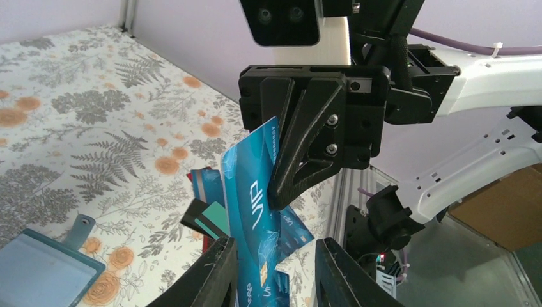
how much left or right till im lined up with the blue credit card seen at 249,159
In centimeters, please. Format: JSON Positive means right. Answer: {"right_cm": -1.1}
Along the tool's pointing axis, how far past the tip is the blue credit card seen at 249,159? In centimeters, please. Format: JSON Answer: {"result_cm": 2.9}
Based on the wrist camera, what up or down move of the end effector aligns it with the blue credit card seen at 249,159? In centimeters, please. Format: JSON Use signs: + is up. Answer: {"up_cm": 2.1}
